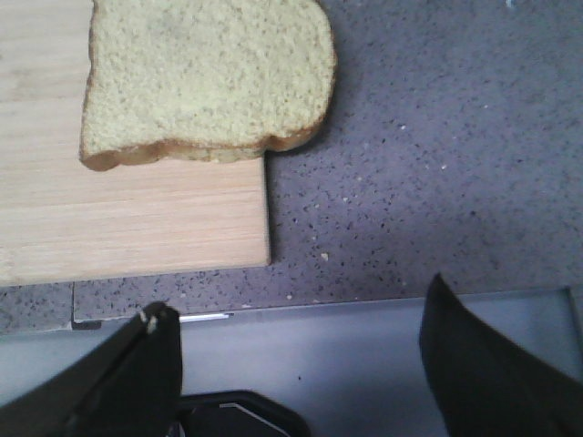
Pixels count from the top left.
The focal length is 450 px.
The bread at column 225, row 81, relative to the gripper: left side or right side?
Left

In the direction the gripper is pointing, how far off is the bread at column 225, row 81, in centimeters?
16.3 centimeters

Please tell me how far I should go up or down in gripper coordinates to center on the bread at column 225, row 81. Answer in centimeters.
4.9 centimeters up

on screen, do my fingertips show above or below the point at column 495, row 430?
Above

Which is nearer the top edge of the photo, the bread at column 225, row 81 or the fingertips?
The bread at column 225, row 81

